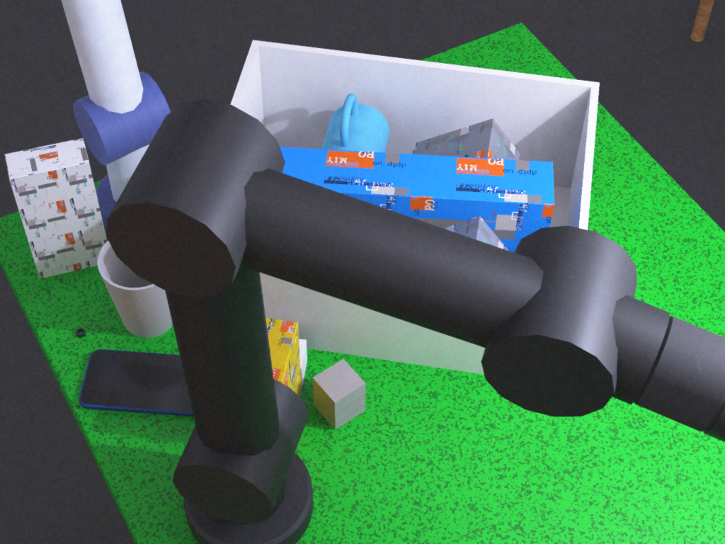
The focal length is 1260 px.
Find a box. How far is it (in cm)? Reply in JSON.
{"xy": [58, 206], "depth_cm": 136.9}
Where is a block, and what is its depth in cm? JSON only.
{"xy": [339, 394], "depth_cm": 129.0}
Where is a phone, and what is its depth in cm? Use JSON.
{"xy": [135, 383], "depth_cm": 134.9}
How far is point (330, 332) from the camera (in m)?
1.359
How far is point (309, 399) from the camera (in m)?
1.347
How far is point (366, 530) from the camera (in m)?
1.251
